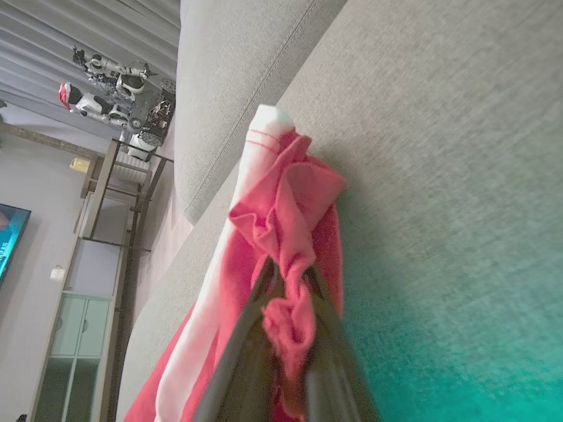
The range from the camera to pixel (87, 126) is 339.7 cm.
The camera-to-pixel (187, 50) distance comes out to 80.2 cm.
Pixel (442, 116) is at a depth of 10.3 cm.
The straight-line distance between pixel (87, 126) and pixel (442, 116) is 411.6 cm.
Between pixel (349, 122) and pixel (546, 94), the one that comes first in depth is pixel (546, 94).
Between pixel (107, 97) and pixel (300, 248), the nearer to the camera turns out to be pixel (300, 248).
